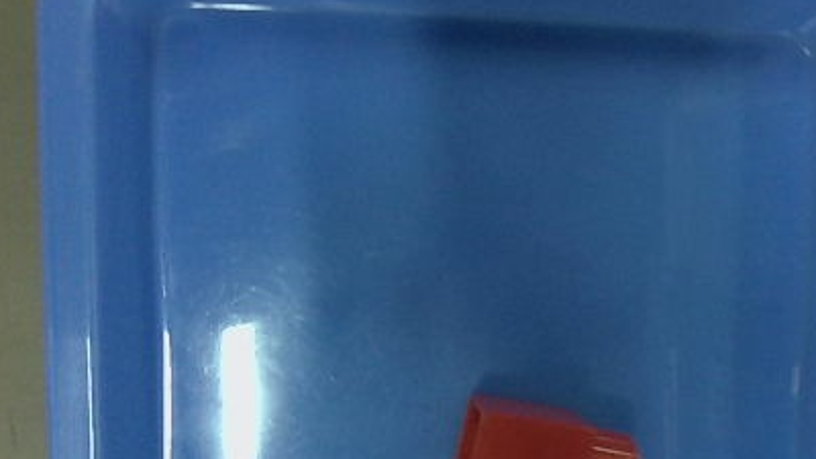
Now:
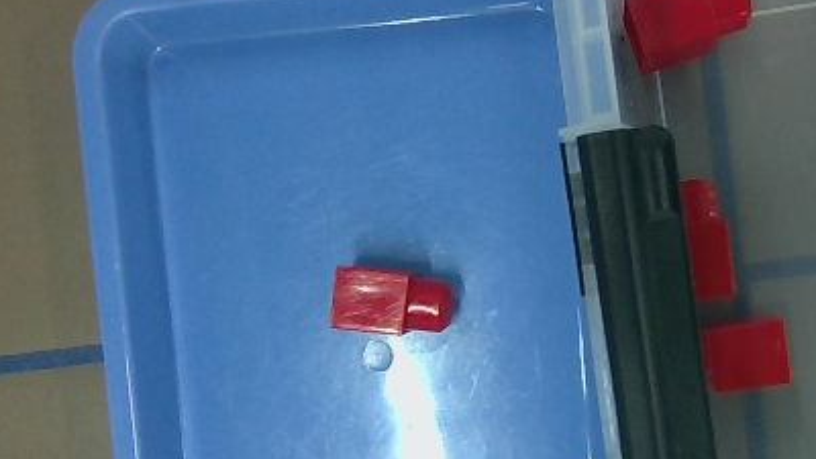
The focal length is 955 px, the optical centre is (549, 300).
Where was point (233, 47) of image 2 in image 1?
[316, 26]
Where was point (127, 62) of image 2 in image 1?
[132, 26]
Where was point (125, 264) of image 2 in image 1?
[105, 381]
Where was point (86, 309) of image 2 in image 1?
[1, 436]
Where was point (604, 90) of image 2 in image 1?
out of view
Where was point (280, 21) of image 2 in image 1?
out of view
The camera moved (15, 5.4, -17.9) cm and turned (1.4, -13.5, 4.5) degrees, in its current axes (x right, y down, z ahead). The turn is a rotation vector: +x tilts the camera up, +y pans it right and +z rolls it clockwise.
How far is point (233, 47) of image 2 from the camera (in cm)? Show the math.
Same point in image 1: (316, 26)
Lens distortion: small
With the camera's turn undone = (316, 26) rotated by (-1.4, 13.5, -4.5) degrees = (527, 69)
Disparity in x = 527 - 233 = 294 px
Pixels from centre = 527 - 549 = -22 px
Depth = (focal length · move right - pixels from centre · move ahead) / disparity = (955 · 15 - (-22) · (-17.9)) / 294 = (14325 - 393.8) / 294 = 13931.2 / 294 = 47.4 cm
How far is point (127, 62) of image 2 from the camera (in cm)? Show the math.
Same point in image 1: (132, 26)
Lens distortion: small
With the camera's turn undone = (132, 26) rotated by (-1.4, 13.5, -4.5) degrees = (363, 92)
Disparity in x = 363 - 127 = 236 px
Pixels from centre = 363 - 549 = -186 px
Depth = (focal length · move right - pixels from centre · move ahead) / disparity = (955 · 15 - (-186) · (-17.9)) / 236 = (14325 - 3329.4) / 236 = 10995.6 / 236 = 46.6 cm
